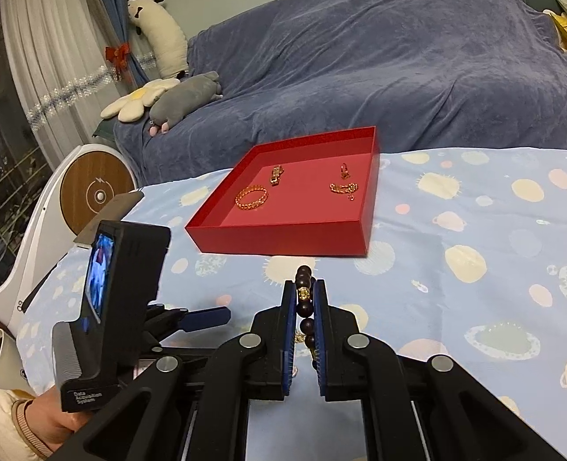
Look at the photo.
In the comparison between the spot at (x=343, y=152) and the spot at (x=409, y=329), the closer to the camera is the spot at (x=409, y=329).
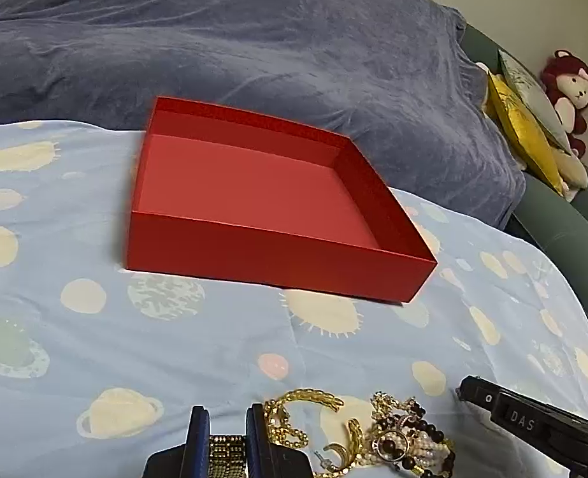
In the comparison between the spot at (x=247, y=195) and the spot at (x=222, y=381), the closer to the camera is the spot at (x=222, y=381).
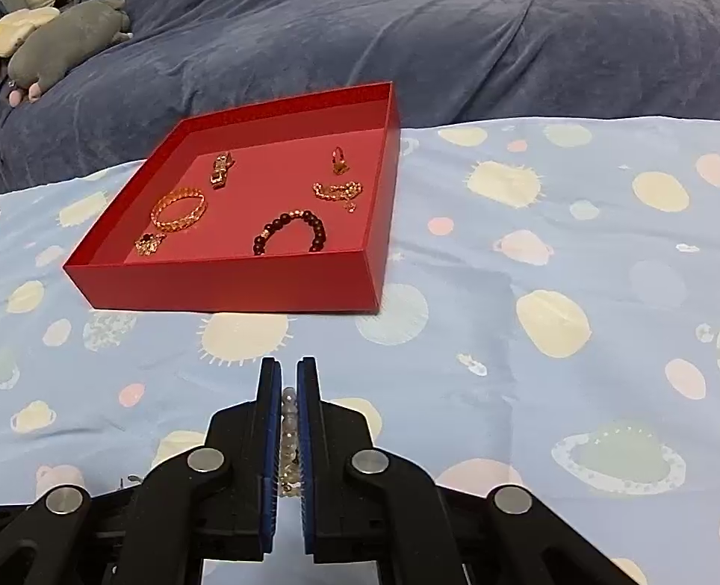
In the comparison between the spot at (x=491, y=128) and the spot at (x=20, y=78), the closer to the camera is the spot at (x=491, y=128).
